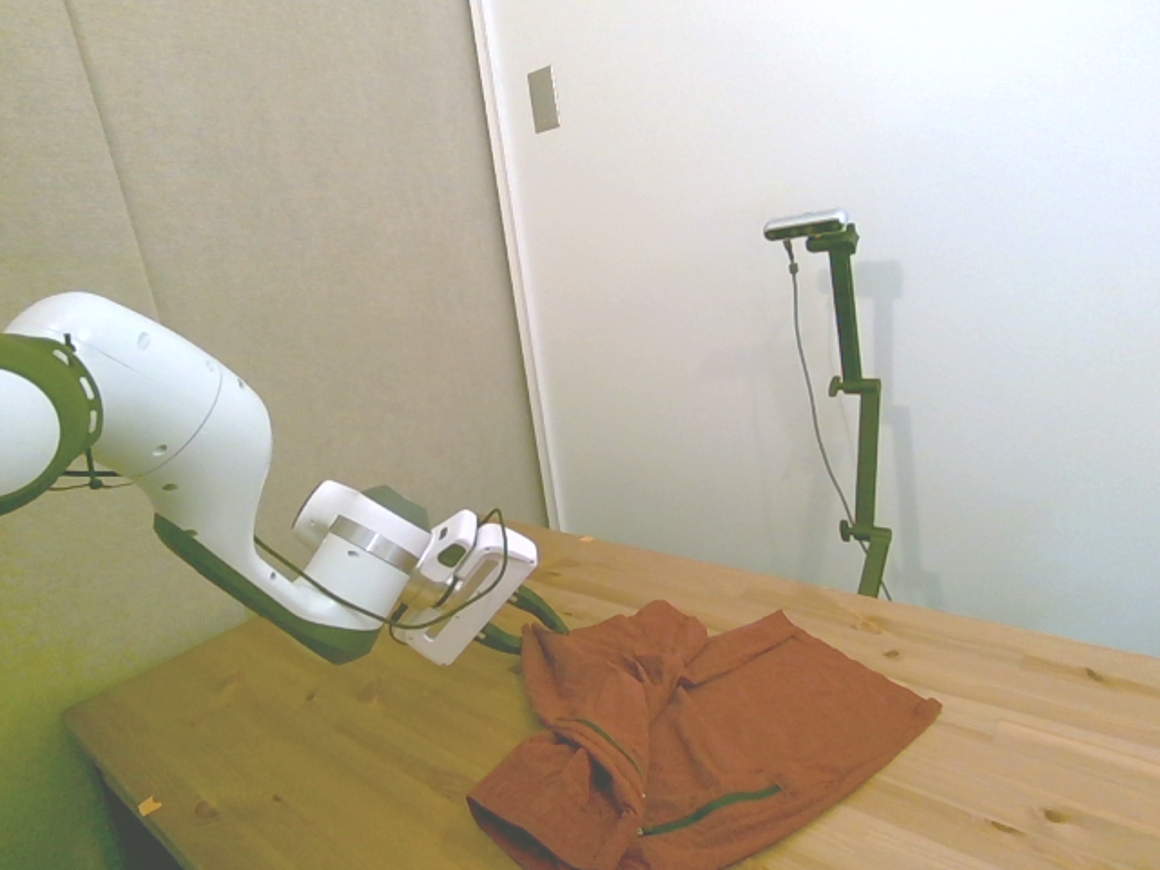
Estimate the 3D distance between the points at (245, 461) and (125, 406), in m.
0.10
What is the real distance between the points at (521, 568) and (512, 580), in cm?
2.1
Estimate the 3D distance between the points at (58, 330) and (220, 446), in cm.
12.7
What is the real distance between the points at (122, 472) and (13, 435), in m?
0.15
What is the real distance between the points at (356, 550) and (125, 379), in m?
0.28
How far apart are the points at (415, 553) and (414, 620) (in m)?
0.17
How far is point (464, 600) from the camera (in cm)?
85.0
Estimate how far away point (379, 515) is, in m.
0.71
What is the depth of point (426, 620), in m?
0.86
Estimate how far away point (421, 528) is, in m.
0.73
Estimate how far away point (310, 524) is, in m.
0.77
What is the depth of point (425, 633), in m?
0.87
